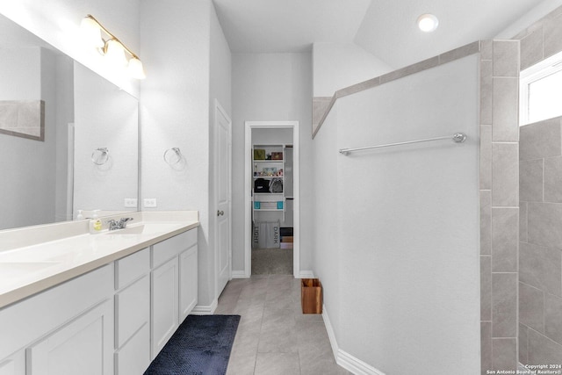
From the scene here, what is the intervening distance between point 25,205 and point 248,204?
90.8 inches

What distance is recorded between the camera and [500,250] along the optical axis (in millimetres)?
1148

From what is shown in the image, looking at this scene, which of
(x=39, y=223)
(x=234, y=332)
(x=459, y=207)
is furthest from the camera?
(x=234, y=332)

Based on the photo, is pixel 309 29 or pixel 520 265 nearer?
pixel 520 265

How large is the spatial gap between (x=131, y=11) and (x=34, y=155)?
1.65 metres

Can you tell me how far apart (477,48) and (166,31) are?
8.17ft

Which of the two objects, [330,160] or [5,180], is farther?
[330,160]

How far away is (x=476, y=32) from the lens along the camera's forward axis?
7.39ft

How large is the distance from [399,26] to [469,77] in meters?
1.95

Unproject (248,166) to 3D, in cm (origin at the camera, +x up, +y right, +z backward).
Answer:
(28, -44, -356)

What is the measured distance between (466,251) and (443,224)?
0.49 feet

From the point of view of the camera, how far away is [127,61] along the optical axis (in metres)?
2.30

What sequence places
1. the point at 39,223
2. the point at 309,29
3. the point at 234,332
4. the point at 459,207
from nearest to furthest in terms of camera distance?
the point at 459,207
the point at 39,223
the point at 234,332
the point at 309,29

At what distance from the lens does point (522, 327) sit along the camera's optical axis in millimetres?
1615

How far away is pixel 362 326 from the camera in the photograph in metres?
1.65

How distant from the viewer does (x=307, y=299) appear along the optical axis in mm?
2494

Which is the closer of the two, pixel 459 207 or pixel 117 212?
pixel 459 207

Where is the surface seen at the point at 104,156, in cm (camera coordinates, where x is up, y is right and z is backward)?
(24, -138, -210)

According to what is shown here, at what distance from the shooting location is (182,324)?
2.33 m

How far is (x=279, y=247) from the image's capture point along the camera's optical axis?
522 centimetres

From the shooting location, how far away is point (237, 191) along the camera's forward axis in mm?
3574

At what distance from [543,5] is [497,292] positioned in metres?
1.82

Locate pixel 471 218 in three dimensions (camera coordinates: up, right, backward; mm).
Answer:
(-136, 844, -1187)
